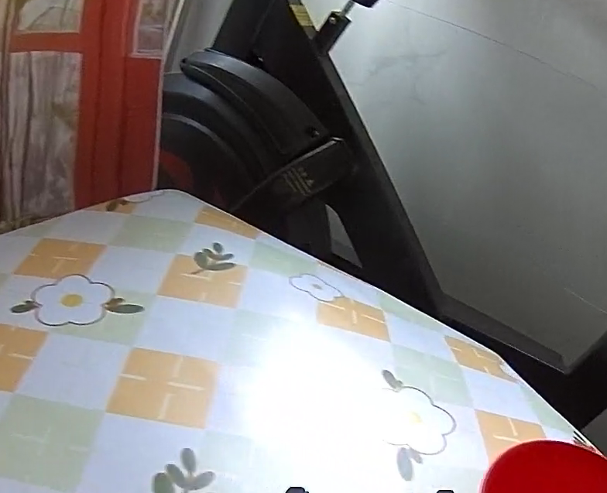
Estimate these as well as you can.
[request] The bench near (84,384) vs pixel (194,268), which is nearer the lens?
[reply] bench near (84,384)
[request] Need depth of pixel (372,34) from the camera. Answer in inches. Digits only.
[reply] 35.6
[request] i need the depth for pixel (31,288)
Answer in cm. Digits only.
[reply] 37.2
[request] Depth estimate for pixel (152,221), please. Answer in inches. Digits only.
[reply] 18.9
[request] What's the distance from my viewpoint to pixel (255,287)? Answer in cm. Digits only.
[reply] 42.2
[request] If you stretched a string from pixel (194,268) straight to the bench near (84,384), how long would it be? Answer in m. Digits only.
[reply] 0.142
